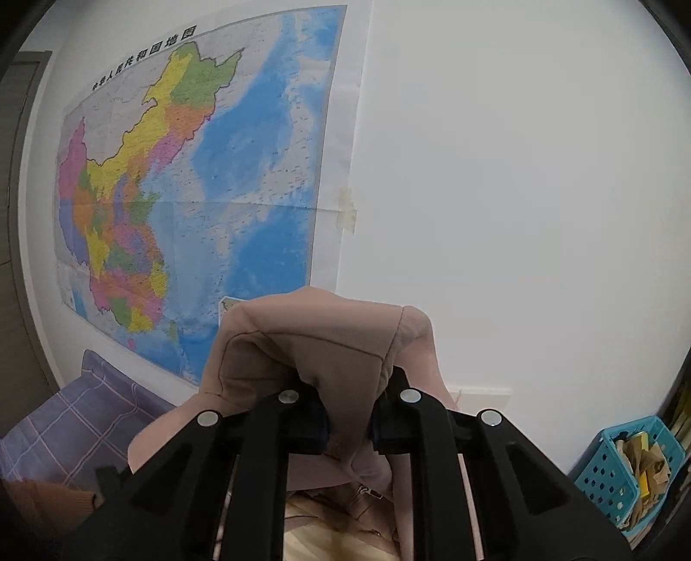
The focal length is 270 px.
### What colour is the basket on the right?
The basket is light blue.

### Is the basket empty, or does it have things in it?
The basket has things in it.

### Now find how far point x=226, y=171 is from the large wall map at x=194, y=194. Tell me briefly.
I'd say 2.3 inches.

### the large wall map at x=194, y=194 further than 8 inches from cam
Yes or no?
yes

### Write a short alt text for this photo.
A black gripper holds up a piece of pinkish-tan fabric in a room with a map of China on the wall.

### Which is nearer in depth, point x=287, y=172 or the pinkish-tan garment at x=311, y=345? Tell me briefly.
It's the pinkish-tan garment at x=311, y=345.

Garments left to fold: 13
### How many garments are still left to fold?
There are 13 garments left to fold.

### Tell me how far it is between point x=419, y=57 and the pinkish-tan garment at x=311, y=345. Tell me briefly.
12.3 inches

